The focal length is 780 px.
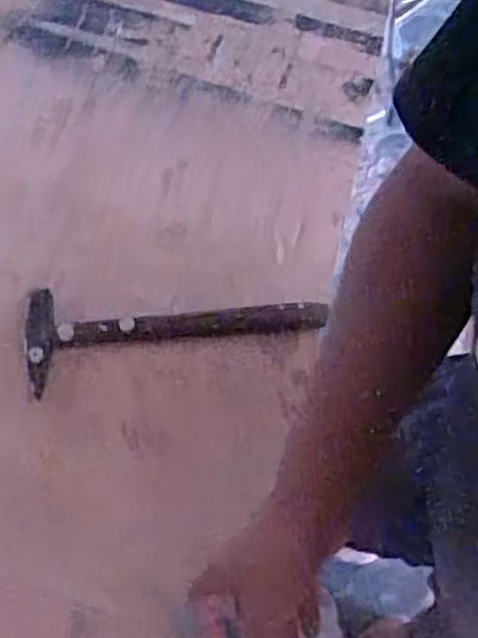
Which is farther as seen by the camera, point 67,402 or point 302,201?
point 302,201

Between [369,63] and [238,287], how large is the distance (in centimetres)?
33.5

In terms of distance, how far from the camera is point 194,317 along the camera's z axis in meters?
0.721

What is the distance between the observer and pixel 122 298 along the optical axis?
724 mm

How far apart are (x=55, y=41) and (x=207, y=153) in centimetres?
24.2

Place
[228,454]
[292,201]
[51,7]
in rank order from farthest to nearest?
[51,7]
[292,201]
[228,454]

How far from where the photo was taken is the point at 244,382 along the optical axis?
2.313 feet

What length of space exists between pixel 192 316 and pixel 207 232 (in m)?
0.089

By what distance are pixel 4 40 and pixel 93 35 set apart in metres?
0.103

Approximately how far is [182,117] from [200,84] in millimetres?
53

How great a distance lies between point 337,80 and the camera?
861 millimetres

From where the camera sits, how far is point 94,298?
0.721 meters

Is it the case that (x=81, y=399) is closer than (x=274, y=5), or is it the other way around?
(x=81, y=399)

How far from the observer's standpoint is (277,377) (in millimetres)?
704

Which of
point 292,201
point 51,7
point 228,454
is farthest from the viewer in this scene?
point 51,7

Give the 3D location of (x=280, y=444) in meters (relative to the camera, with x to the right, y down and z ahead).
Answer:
(0.036, 0.106, 0.689)

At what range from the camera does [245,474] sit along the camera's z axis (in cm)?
68.2

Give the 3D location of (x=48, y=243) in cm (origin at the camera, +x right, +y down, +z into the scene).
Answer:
(-18.4, -7.4, 74.3)

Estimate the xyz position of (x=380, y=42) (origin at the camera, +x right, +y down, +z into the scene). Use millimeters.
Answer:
(166, -325, 883)

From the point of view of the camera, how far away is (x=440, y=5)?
6.135 ft

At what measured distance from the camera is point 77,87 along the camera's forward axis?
0.835 meters

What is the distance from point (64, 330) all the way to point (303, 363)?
0.218m
